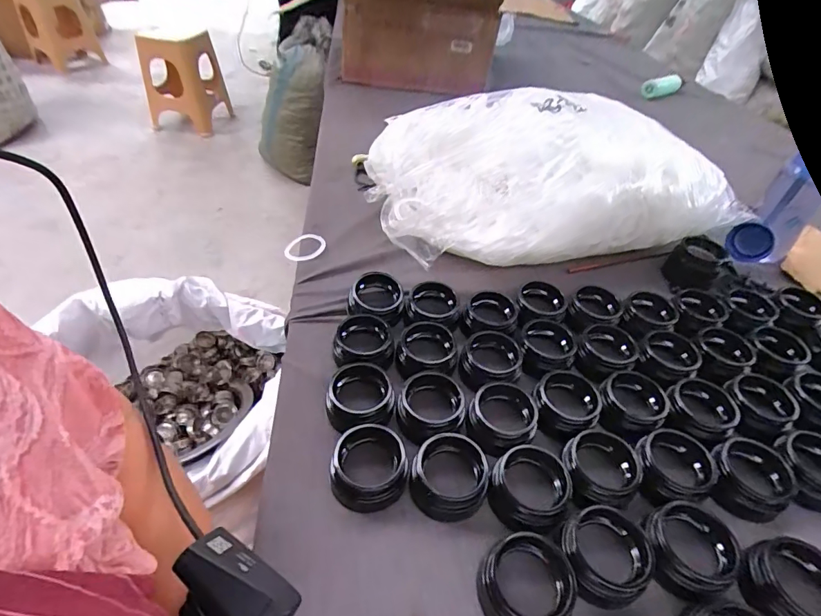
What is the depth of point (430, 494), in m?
0.37
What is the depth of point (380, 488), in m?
0.36
